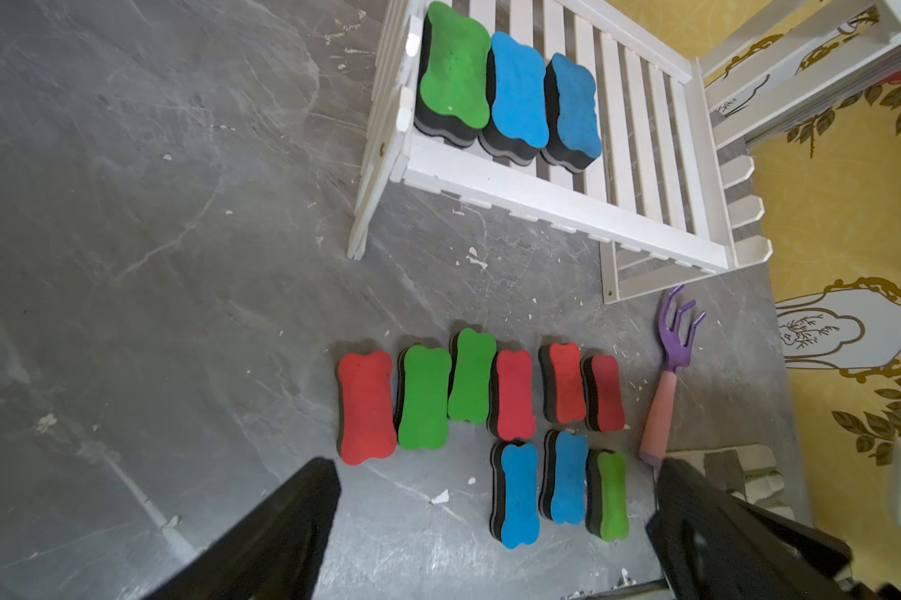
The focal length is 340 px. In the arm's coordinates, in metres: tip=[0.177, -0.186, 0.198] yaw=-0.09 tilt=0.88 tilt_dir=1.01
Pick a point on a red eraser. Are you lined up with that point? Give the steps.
Red eraser: at (369, 439)
Going straight down, the gripper lands at: (373, 428)
Gap right in the picture ~ -0.002 m
Gap up in the picture ~ -0.007 m
Picture right, in the arm's axes = (cos(yaw), sin(yaw)) = (cos(-0.09), sin(-0.09)) = (0.996, -0.090)
Picture up, in the arm's axes = (-sin(yaw), cos(yaw)) = (0.090, 0.996)
Move = gap right * picture right + gap up * picture up = -0.002 * (0.996, -0.090) + (-0.007) * (0.090, 0.996) = (-0.003, -0.007) m
Target = tip + move = (0.177, -0.186) + (-0.003, -0.007) = (0.174, -0.193) m
Distance to move = sqrt((-0.003)**2 + (-0.007)**2) = 0.008 m
Lined up (within 0.02 m)? 0.008 < 0.02, so yes
